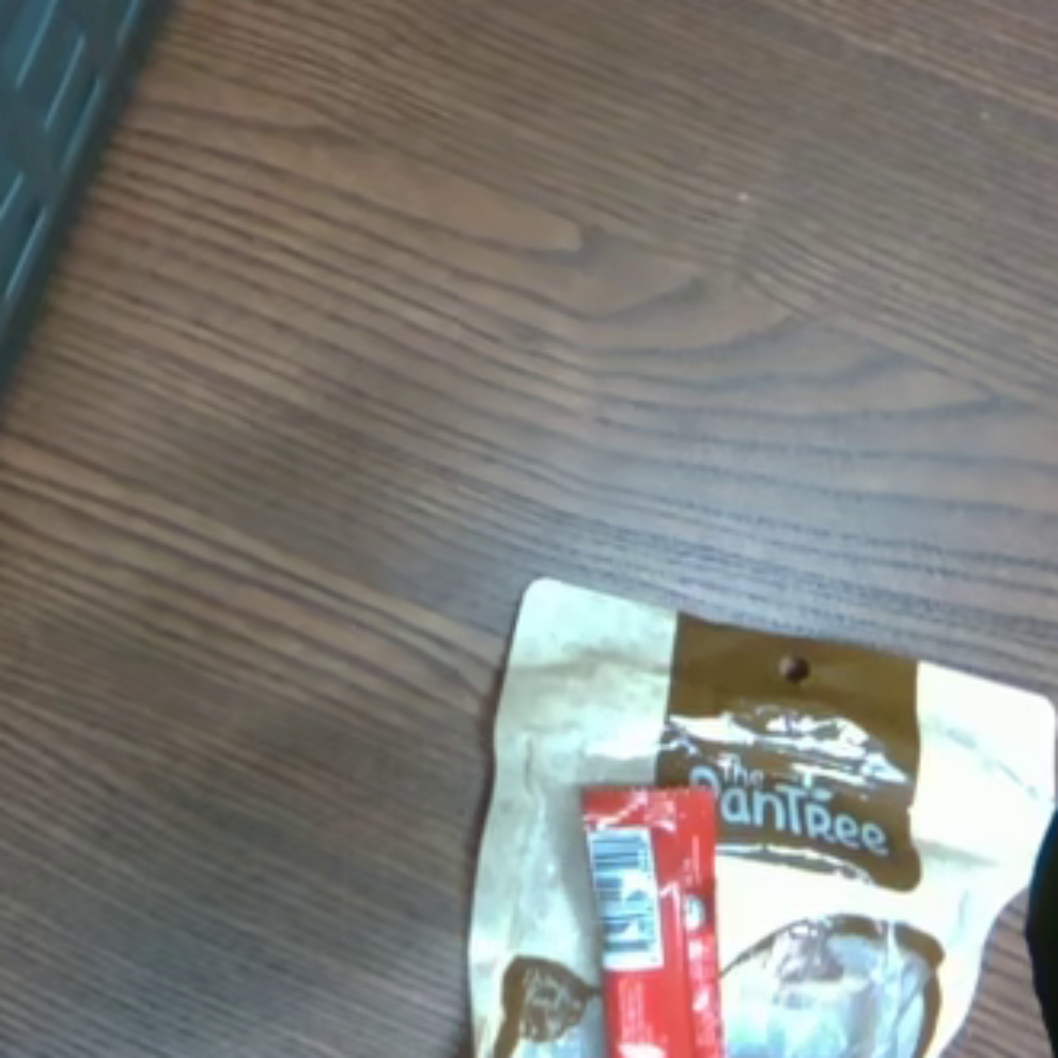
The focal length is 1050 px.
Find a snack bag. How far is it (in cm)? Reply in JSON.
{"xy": [876, 761], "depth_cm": 27.7}
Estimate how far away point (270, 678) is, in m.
0.292
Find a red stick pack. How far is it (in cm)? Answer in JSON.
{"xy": [655, 825], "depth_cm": 26.1}
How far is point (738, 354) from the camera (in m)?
0.308
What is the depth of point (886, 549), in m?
0.302
